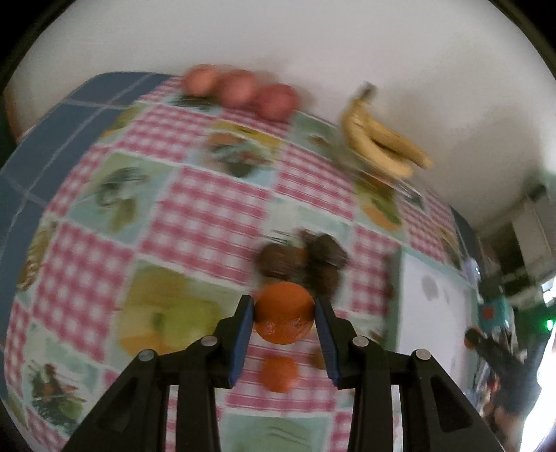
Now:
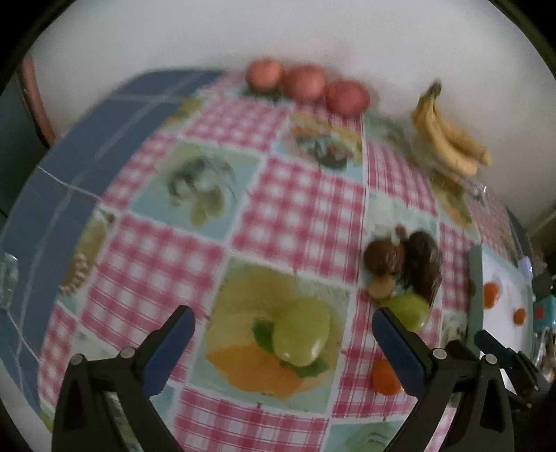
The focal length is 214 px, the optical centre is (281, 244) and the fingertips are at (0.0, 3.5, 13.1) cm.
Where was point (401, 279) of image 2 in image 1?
[301, 282]
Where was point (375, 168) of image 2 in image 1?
[287, 172]
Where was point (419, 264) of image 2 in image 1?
[320, 267]
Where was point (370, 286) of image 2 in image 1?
[262, 288]
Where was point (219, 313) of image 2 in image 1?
[128, 307]
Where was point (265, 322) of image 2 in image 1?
[162, 315]
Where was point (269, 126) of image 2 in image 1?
[190, 136]
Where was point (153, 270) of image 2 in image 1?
[82, 270]
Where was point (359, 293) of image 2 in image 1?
[250, 294]
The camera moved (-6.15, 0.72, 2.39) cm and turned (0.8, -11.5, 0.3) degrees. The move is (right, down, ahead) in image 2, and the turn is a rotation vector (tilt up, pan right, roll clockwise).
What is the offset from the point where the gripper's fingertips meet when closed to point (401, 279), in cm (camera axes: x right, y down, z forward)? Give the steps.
Same point in image 1: (301, 282)
Lens distortion: too large to triangulate
Estimated depth ≈ 19.9 cm
Right of the camera ≈ 12.7 cm
Down from the camera ≈ 3.7 cm
From the fingertips = (right, down, depth) - fingertips = (12.7, 3.7, 19.9) - (0.0, 3.5, 13.1) = (12.7, 0.2, 6.8) cm
Would closing now pinch that exact spot? no
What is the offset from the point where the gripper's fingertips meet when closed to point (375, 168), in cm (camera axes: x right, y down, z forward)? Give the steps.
Same point in image 1: (287, 172)
Lens distortion: too large to triangulate
Estimated depth ≈ 25.8 cm
Right of the camera ≈ 12.8 cm
Down from the camera ≈ -10.3 cm
From the fingertips = (right, down, depth) - fingertips = (12.8, -10.3, 25.8) - (0.0, 3.5, 13.1) = (12.8, -13.8, 12.7) cm
Would closing now pinch that exact spot? no
